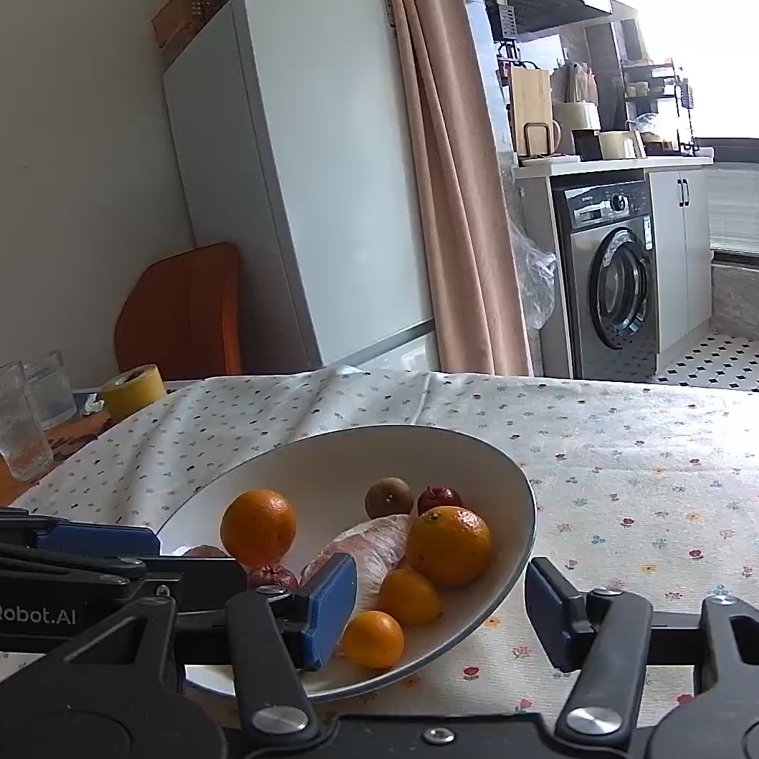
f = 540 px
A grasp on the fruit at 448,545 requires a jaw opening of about 3.9 cm.
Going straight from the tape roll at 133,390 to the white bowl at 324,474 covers 37.2 cm.
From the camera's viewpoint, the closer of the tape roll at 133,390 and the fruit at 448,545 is the fruit.
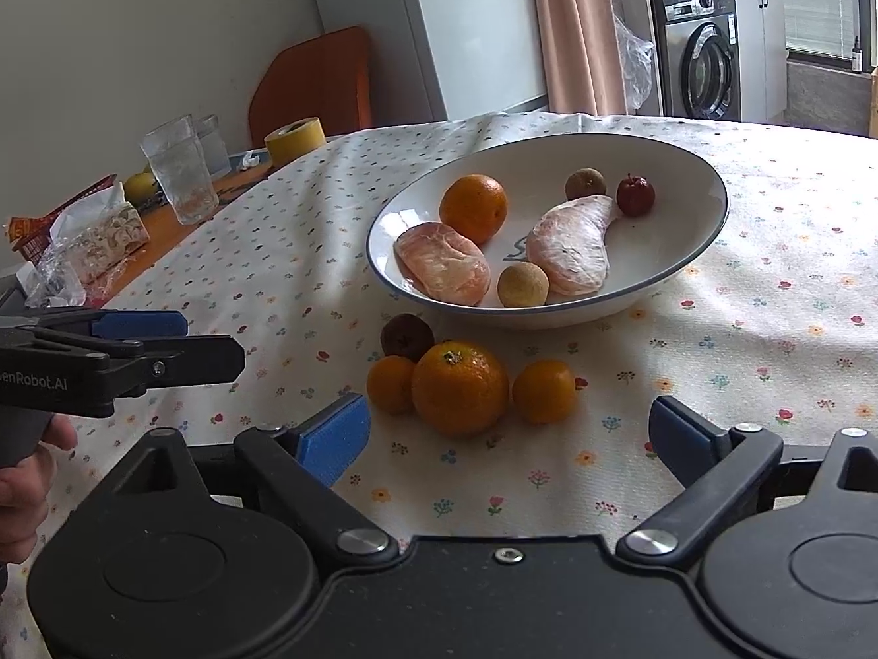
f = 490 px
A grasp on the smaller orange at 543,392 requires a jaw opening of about 2.5 cm.
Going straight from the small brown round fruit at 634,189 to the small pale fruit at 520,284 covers 11.2 cm.
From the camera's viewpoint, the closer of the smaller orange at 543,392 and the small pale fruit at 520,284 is the smaller orange.
